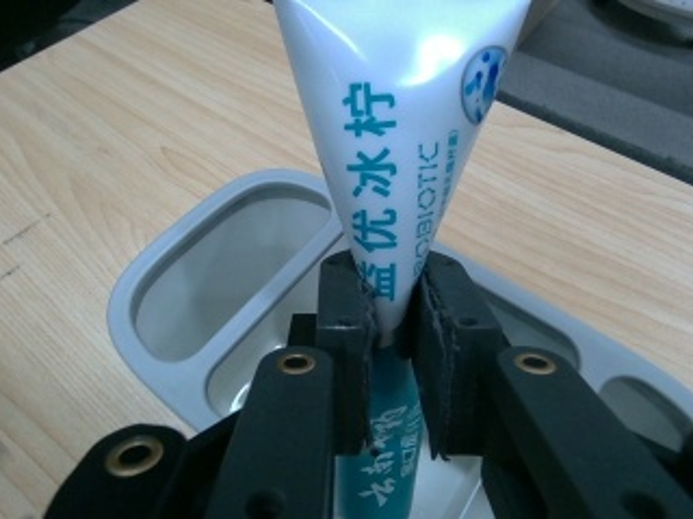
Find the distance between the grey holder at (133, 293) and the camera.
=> About 12.4 centimeters from the camera.
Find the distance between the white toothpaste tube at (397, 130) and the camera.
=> About 6.5 centimeters from the camera.
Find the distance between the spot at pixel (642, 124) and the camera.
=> About 121.7 centimeters from the camera.
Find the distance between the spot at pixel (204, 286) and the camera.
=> About 15.4 centimeters from the camera.
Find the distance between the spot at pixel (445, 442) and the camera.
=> About 7.9 centimeters from the camera.
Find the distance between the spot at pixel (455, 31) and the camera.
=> About 6.1 centimeters from the camera.
